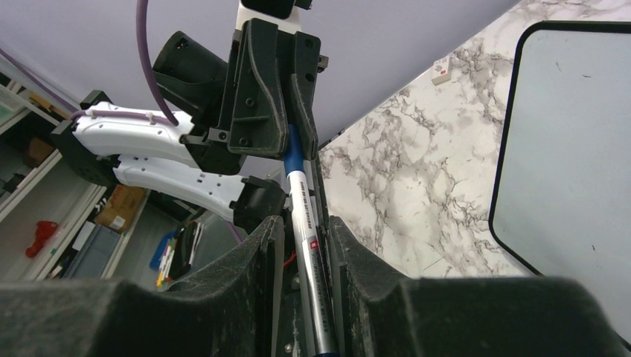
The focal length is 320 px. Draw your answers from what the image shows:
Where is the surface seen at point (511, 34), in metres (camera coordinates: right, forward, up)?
(0.331, 0.544, 0.249)

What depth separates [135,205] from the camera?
225.3cm

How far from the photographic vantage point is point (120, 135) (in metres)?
0.41

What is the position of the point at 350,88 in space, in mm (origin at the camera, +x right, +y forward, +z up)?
(74, 717, 206)

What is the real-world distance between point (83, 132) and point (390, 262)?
1.451 feet

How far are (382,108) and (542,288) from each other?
664mm

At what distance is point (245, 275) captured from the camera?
3.05 inches

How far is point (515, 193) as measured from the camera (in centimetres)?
29.5

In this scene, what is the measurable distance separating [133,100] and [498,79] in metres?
0.70

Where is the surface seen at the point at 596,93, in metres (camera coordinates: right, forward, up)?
(0.181, 0.207, 0.057)

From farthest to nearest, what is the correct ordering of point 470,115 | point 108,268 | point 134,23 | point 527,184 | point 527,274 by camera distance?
point 108,268, point 134,23, point 470,115, point 527,274, point 527,184

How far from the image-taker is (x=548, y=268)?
280 millimetres

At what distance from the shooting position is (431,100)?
578mm

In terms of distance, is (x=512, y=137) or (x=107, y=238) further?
(x=107, y=238)

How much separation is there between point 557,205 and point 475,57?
40.8 cm

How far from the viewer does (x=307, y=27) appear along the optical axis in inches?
24.90

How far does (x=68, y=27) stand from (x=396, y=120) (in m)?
0.64

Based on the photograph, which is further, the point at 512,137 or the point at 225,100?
the point at 512,137

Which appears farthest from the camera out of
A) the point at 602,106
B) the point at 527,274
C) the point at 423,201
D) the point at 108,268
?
the point at 108,268

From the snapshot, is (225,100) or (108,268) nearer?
(225,100)

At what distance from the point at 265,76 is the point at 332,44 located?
1.605 ft

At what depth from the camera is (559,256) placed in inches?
10.45

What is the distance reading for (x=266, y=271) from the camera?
3.64 inches
